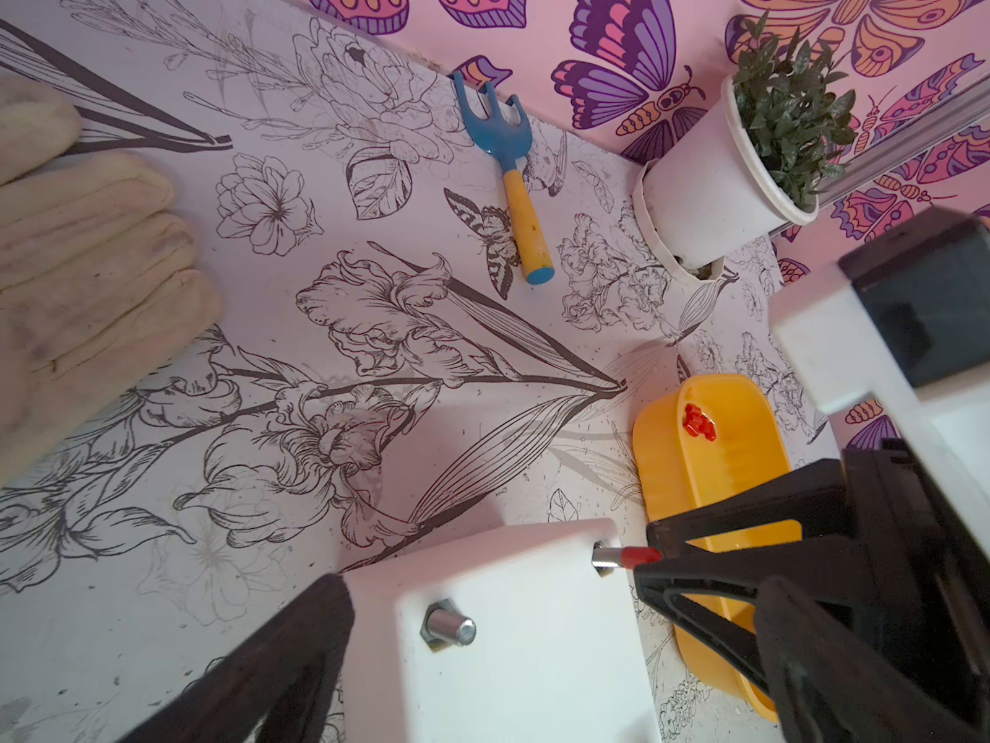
> lateral offset of the cream glove located at (99, 300) from the gripper fingers?
left 20.9 cm
> Let me know the depth of the cream glove located at (99, 300).
about 19.0 cm
> As the gripper's camera sees it, which way, up or down, to aim at the cream glove located at (99, 300)?
up
